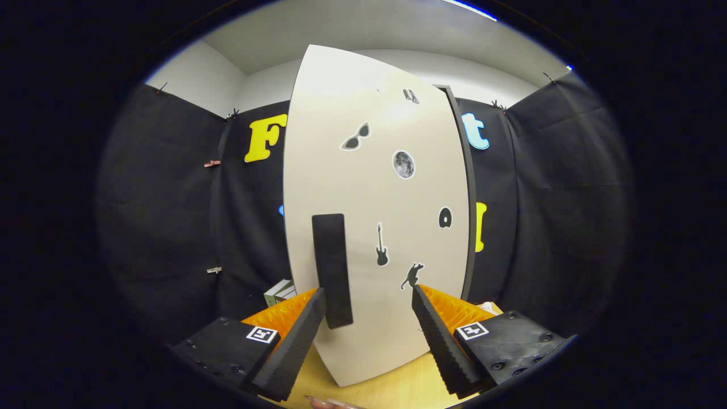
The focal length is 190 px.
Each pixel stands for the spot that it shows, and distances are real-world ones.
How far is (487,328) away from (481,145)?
1230mm

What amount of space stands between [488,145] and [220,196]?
68.74 inches

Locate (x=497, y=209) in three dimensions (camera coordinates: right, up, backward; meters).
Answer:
(0.795, 0.014, -0.955)

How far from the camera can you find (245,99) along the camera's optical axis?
3.128 feet

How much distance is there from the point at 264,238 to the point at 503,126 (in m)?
1.777

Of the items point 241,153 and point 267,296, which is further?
point 241,153

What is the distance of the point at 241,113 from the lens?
36.63 inches

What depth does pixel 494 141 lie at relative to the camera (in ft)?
3.123

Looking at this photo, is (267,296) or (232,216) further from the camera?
(232,216)

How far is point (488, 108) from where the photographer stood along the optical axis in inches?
37.53

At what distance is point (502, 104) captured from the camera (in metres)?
0.967

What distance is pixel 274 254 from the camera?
901mm

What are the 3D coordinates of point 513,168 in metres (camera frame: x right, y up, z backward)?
(0.972, 0.337, -0.948)

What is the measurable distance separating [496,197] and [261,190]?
1385 millimetres

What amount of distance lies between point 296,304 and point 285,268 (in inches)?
36.11

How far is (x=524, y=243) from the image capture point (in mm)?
884

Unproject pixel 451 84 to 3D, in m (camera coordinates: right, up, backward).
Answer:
(0.625, 1.108, -0.988)

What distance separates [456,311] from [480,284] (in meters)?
1.177

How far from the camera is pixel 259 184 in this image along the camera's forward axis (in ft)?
3.006

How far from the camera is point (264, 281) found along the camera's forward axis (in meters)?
0.900
